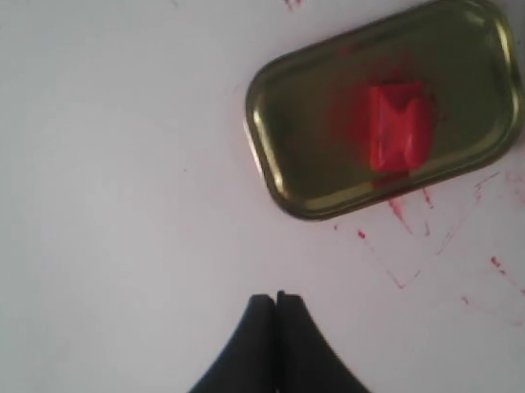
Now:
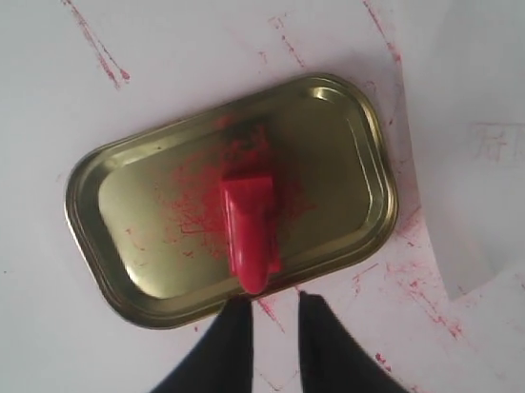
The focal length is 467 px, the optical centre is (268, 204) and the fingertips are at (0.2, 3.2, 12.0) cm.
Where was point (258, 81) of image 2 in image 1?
[413, 0]
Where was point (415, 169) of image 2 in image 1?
out of view
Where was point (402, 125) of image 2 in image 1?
out of view
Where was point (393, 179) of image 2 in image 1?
[521, 92]
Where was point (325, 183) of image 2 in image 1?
[459, 95]
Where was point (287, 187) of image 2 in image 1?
[425, 99]
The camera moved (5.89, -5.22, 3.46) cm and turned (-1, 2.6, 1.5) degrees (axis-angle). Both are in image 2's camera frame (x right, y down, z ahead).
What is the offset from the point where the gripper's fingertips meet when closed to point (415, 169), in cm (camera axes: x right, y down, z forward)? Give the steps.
Same point in image 1: out of view, so can't triangulate
Estimated depth ≈ 21.2 cm
Right of the camera = (x - centre x) · depth / focal length = (415 - 268) · 21.2 / 467 = 6.7 cm
Down from the camera = (y - centre y) · depth / focal length = (169 - 204) · 21.2 / 467 = -1.6 cm
From the fingertips = (right, down, depth) - fingertips = (6.7, -1.6, 21.2) - (0.2, 3.2, 12.0) = (6.5, -4.8, 9.2) cm
Between the fingers? no
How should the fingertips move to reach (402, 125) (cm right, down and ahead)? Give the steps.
Same point in image 1: out of view, so can't triangulate
Estimated depth ≈ 20.6 cm
Right of the camera = (x - centre x) · depth / focal length = (402 - 268) · 20.6 / 467 = 5.9 cm
Down from the camera = (y - centre y) · depth / focal length = (125 - 204) · 20.6 / 467 = -3.5 cm
From the fingertips = (right, down, depth) - fingertips = (5.9, -3.5, 20.6) - (0.2, 3.2, 12.0) = (5.7, -6.7, 8.6) cm
Between the fingers? no
